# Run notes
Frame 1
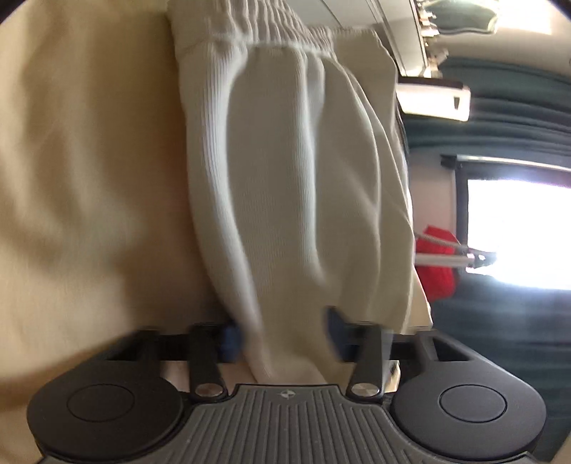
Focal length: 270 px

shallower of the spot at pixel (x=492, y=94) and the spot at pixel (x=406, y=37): spot at pixel (x=406, y=37)
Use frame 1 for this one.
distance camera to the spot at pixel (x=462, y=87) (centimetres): 80
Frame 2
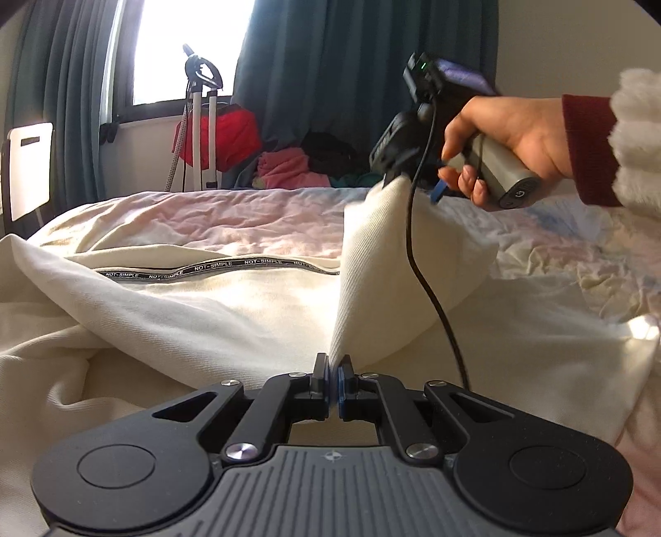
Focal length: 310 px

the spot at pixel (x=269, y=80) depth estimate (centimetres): 130
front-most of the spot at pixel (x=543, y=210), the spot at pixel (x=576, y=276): spot at pixel (x=576, y=276)
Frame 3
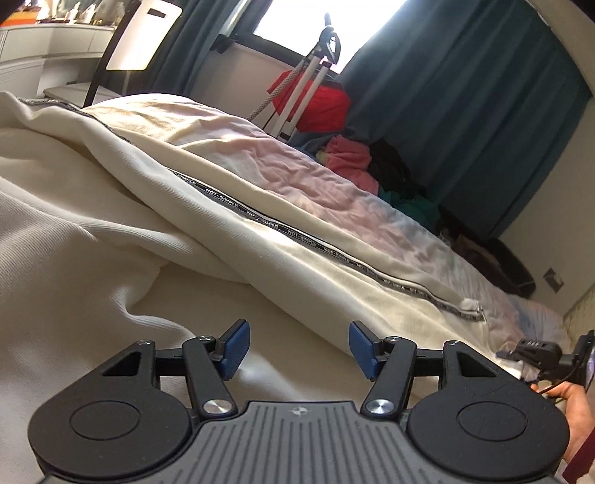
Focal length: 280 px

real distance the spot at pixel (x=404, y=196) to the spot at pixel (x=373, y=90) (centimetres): 64
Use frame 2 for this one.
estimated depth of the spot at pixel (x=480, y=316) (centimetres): 30
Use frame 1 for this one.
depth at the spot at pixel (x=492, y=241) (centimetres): 145
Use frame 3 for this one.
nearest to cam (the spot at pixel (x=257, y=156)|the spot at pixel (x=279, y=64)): spot at pixel (x=257, y=156)
